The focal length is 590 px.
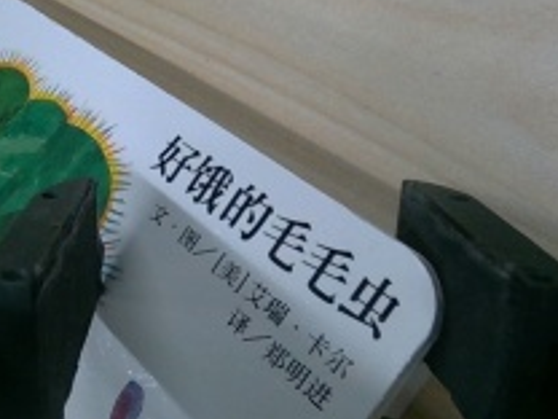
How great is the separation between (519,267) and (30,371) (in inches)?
2.33

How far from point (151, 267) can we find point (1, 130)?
5.6 cm

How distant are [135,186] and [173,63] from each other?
0.06 m

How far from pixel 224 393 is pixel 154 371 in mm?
12

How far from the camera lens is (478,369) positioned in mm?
78

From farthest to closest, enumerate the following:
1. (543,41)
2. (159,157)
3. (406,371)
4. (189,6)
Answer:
1. (189,6)
2. (543,41)
3. (159,157)
4. (406,371)

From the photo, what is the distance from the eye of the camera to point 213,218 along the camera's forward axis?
9.5cm

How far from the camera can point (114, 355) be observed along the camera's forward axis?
0.308 feet

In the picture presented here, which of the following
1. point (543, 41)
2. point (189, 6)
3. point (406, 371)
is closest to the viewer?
point (406, 371)

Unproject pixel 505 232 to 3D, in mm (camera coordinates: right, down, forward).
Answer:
(30, 3, 82)

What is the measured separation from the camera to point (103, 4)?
0.528ft

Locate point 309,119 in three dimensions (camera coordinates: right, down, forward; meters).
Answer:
(0.007, -0.021, 0.138)

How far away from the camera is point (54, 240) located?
75mm

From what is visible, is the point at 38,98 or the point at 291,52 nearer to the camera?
the point at 38,98

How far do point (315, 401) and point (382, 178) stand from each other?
61 mm

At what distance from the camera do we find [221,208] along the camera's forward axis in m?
0.10

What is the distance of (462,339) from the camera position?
0.08 meters

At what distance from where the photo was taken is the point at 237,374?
8.7 centimetres

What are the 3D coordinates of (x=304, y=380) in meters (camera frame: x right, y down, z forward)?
(0.003, 0.024, 0.085)

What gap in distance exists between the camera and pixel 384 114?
0.438 feet

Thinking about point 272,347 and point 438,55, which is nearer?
point 272,347

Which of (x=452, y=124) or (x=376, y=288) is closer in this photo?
(x=376, y=288)

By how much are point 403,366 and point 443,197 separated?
0.03 metres
